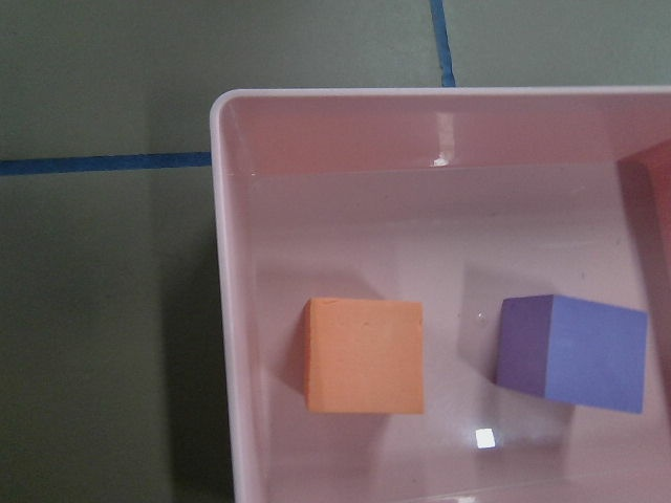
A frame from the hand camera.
[request] Depth of point [189, 345] from the viewer, in metres?
[reply] 0.312
[request] How far away does point [253, 101] sit from the point where this was shot, in metres?
[reply] 0.241
[request] What's the distance to point [132, 468] from the camera position, in metres?
[reply] 0.298
[request] What's the depth of point [426, 374] in this frame, in metres?
[reply] 0.328
